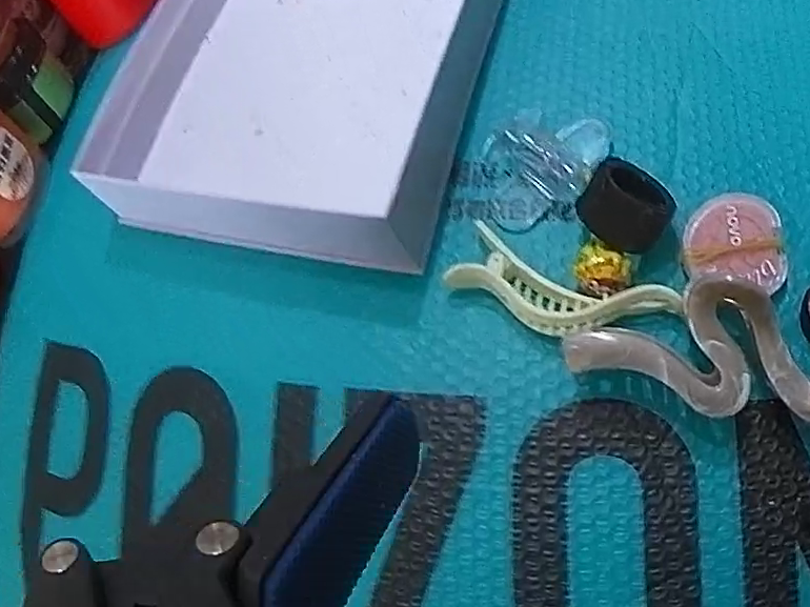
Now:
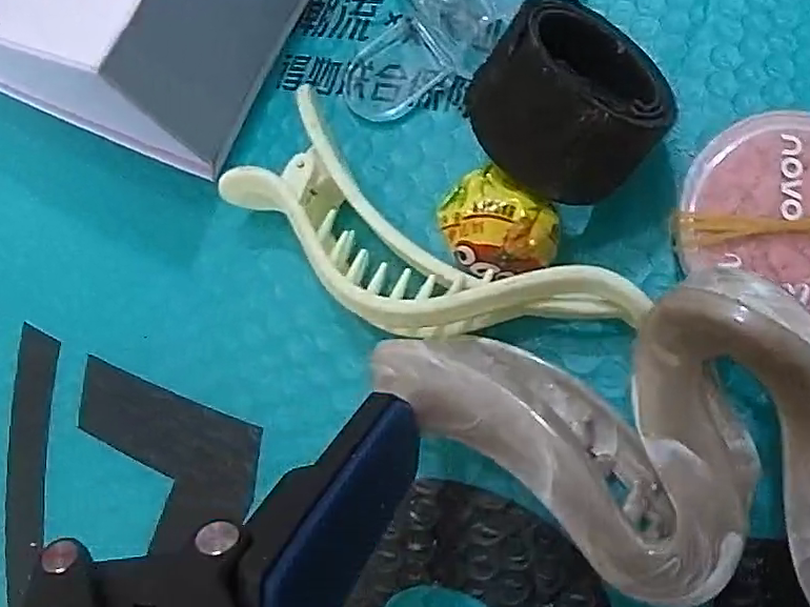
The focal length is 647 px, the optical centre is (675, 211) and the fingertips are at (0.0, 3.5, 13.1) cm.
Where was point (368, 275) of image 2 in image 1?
[546, 306]
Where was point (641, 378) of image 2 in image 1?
[693, 318]
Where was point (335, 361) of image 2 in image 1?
[525, 354]
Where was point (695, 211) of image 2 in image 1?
[691, 249]
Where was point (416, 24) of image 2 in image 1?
[525, 176]
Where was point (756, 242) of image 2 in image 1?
[722, 258]
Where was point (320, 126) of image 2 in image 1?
[497, 238]
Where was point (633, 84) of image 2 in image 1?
[655, 195]
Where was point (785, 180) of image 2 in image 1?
[730, 227]
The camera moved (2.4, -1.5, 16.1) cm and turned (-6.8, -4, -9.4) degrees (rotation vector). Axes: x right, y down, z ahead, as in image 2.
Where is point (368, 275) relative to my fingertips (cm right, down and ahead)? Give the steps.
Match in image 1: (546, 306)
Lens distortion: too large to triangulate
Estimated depth ≈ 13.6 cm
Right of the camera ≈ -7.0 cm
Down from the camera ≈ 1.5 cm
Offset = (right, down, depth) - fingertips = (-7.0, 1.5, 13.6) - (0.0, 3.5, 13.1) = (-7.0, -2.0, 0.5) cm
Between the fingers? no
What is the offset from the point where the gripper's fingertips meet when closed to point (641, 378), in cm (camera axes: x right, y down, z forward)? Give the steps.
Match in image 1: (693, 318)
Lens distortion: small
Corrected for the turn = (693, 318) rotated by (6.8, 4, 9.4) degrees = (726, 246)
Shift in y = 246 - 378 = -132 px
Pixels from centre = 246 - 211 = 35 px
Depth = (focal length * move down - pixels from centre * move ahead) / shift = (647 * (-1.5) - 35 * 16.1) / (-132) = (-970.5 - 563.5) / (-132) = -1534 / (-132) = 11.6 cm
Right of the camera = (x - centre x) * depth / focal length = (641 - 675) * 11.6 / 647 = -0.6 cm
Down from the camera = (y - centre y) * depth / focal length = (378 - 211) * 11.6 / 647 = 3.0 cm
Offset = (right, down, depth) - fingertips = (-0.6, 3.0, 11.6) - (0.0, 3.5, 13.1) = (-0.6, -0.5, -1.5) cm
Between the fingers? yes
